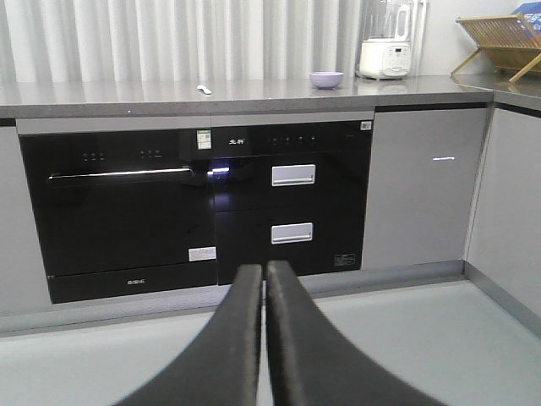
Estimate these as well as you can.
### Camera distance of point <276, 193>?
approximately 1.51 m

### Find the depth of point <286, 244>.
approximately 1.60 m

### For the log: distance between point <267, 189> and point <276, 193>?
approximately 0.04 m

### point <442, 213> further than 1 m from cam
yep

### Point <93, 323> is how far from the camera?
approximately 1.54 m

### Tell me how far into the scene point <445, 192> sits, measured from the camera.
approximately 1.66 m

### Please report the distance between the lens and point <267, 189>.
approximately 1.50 m

